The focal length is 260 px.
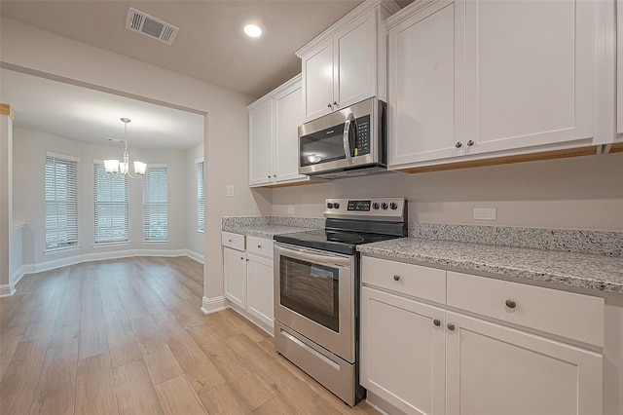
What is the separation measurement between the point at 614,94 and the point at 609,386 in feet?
3.50

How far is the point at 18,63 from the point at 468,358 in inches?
136

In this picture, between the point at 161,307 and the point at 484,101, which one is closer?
the point at 484,101

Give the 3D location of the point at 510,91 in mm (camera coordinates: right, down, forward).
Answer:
(975, -570, 1285)

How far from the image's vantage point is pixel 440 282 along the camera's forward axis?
4.03 feet

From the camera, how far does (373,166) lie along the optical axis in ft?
5.86

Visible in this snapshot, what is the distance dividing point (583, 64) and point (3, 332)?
4651mm

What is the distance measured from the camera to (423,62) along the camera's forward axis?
1588mm

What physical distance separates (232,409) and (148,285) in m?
3.17

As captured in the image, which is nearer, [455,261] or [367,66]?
[455,261]

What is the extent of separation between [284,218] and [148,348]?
5.94 feet

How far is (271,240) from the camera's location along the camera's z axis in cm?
230

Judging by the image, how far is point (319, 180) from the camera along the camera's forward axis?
2.55 m

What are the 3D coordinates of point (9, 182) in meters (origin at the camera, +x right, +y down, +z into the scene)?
(-4.21, -0.35, 3.66)

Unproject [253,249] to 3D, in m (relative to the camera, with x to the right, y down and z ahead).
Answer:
(-0.56, 0.41, 2.54)

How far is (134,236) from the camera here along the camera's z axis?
6348mm

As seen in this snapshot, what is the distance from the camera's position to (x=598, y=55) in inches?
41.6

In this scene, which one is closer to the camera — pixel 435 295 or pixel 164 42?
pixel 435 295

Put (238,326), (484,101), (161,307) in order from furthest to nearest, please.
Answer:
(161,307) > (238,326) > (484,101)

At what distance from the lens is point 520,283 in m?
1.02

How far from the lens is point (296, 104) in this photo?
2541mm

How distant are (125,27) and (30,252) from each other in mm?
4982

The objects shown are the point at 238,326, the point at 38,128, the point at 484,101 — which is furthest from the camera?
the point at 38,128
